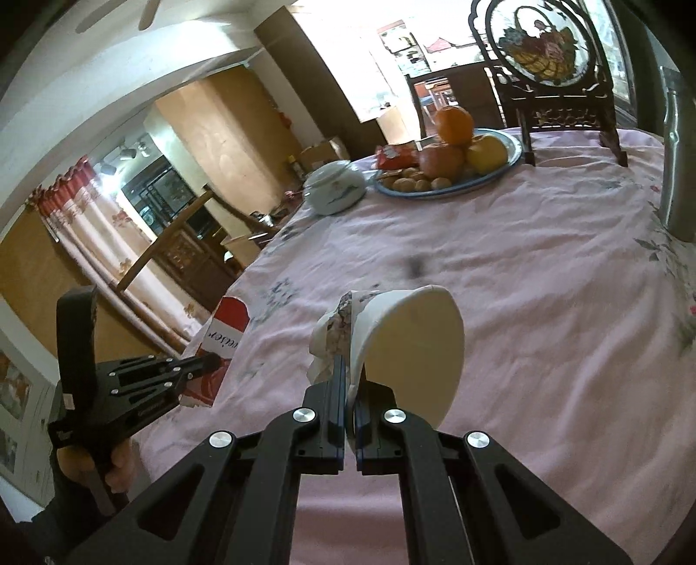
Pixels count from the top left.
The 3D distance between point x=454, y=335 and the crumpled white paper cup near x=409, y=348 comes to 2.6 cm.
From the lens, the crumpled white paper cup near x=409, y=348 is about 13.5 cm away.
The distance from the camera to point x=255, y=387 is 30.1 cm.
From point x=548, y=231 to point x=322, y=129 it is 239.8 cm.
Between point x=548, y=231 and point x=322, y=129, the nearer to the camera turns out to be point x=548, y=231.
